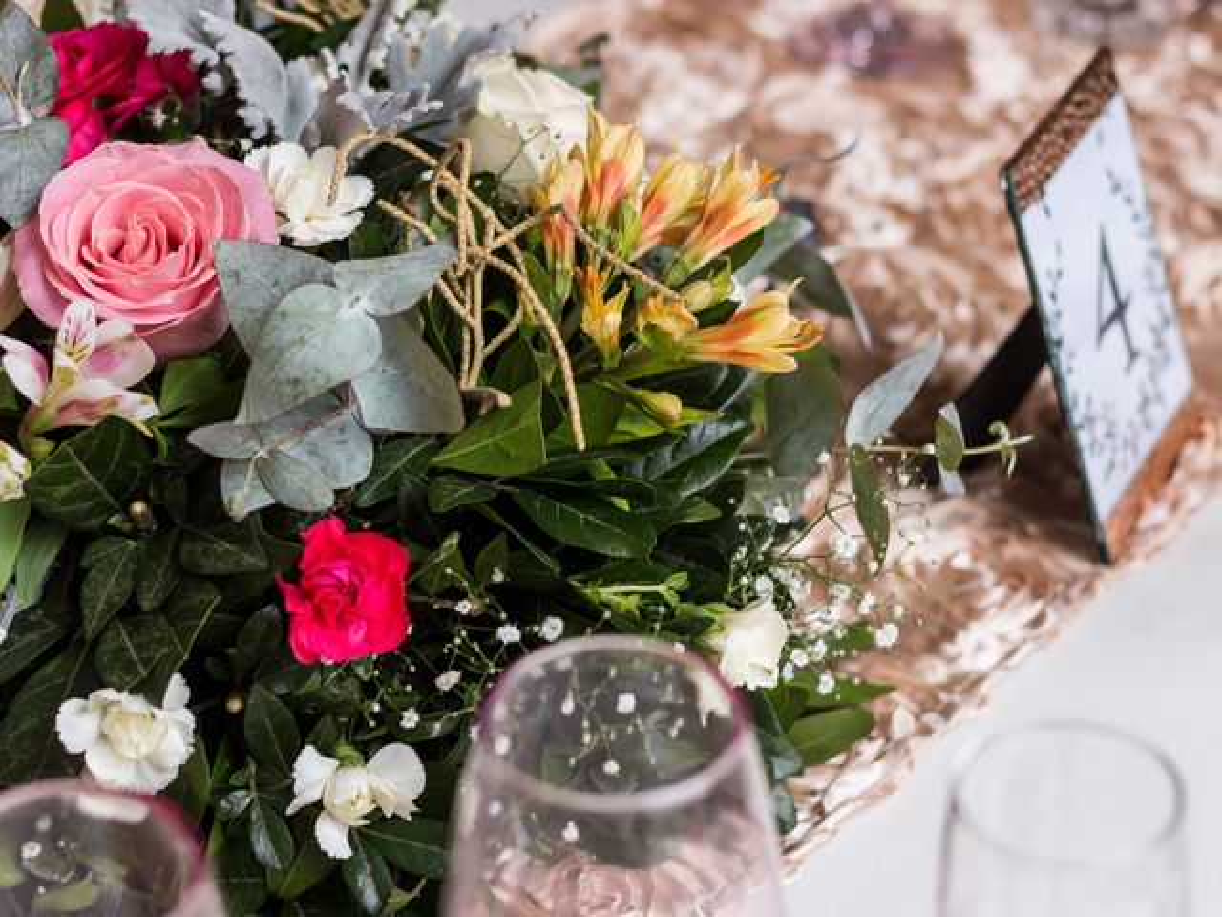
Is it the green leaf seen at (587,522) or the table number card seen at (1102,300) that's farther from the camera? the table number card
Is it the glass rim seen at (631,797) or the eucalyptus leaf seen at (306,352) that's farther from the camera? the eucalyptus leaf
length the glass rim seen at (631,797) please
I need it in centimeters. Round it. 6 centimeters
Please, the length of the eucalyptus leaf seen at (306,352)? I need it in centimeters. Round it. 4 centimeters
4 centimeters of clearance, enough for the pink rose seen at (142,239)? no
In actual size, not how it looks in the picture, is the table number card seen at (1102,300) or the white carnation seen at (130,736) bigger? the table number card
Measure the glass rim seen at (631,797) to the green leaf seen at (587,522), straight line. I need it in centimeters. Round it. 21 centimeters
